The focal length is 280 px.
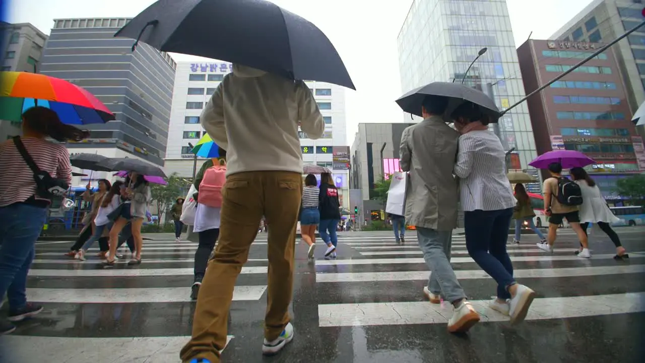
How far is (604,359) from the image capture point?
1632 mm

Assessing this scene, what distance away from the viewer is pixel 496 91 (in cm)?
4581

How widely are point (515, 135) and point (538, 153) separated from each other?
746 cm

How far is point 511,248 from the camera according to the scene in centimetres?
696

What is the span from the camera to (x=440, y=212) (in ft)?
7.80

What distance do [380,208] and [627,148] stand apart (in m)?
43.9

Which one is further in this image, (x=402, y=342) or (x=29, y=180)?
(x=29, y=180)

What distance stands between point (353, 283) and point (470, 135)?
2233 millimetres

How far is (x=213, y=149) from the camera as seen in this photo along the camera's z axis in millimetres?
3660

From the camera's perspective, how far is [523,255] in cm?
576

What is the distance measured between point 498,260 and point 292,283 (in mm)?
1950

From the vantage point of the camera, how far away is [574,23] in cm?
4066

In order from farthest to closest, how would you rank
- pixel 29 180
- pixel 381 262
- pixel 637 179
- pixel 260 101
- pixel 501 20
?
pixel 501 20 → pixel 637 179 → pixel 381 262 → pixel 29 180 → pixel 260 101

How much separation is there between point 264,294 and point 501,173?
270cm

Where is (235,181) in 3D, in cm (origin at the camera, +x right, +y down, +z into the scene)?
(-53, 0, 168)

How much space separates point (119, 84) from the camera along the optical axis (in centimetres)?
5234

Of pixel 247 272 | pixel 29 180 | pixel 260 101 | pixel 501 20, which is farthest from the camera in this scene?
pixel 501 20

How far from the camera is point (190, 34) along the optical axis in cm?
165

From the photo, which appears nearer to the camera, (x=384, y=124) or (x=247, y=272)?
(x=247, y=272)

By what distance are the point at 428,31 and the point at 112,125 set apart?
60626mm

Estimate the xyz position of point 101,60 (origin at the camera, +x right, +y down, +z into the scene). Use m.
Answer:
(-42.45, -23.18, 53.84)

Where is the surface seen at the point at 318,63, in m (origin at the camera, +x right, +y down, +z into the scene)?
(-0.03, -0.76, 1.81)

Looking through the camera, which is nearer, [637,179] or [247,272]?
[247,272]
